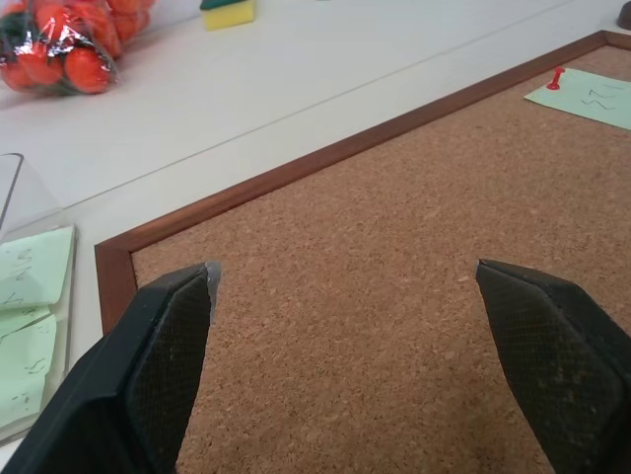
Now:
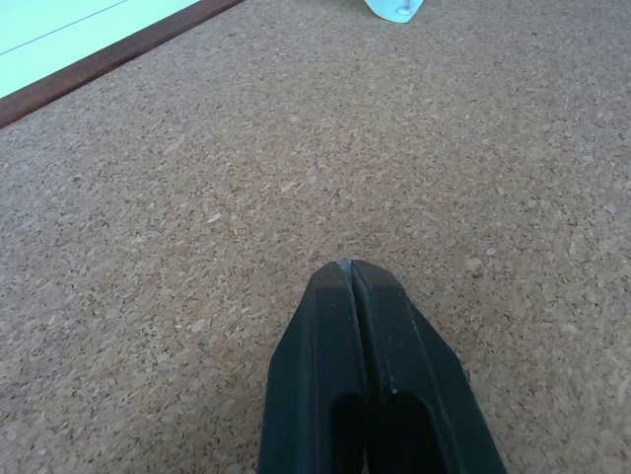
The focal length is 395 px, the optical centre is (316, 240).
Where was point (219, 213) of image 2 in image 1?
[467, 276]
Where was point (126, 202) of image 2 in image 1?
[396, 250]
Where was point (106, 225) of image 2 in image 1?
[382, 264]
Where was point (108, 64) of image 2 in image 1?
[380, 138]
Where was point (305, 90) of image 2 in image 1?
[545, 187]
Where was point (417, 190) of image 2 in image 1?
out of view
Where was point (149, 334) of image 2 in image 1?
[413, 350]
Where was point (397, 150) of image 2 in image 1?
out of view
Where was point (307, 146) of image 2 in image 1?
[544, 238]
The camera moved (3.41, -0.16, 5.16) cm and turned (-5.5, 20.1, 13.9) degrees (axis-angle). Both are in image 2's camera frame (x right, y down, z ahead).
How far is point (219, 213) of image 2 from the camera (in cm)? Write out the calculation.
In image 1: (467, 276)
Lens distortion: small
Corrected for the turn = (467, 276) rotated by (5.5, -20.1, -13.9) degrees = (322, 218)
Shift in x = 322 - 219 = 103 px
Pixels from centre = 322 - 316 = 6 px
Depth = (focal length · move right - pixels from centre · move ahead) / shift = (395 · 3.41 - 6 · 5.16) / 103 = (1346.95 - 30.96) / 103 = 1315.99 / 103 = 12.8 cm
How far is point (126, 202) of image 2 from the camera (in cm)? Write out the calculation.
In image 1: (396, 250)
Lens distortion: small
Corrected for the turn = (396, 250) rotated by (5.5, -20.1, -13.9) degrees = (253, 210)
Shift in x = 253 - 126 = 127 px
Pixels from centre = 253 - 316 = -63 px
Depth = (focal length · move right - pixels from centre · move ahead) / shift = (395 · 3.41 - (-63) · 5.16) / 127 = (1346.95 - (-325.08)) / 127 = 1672.03 / 127 = 13.2 cm
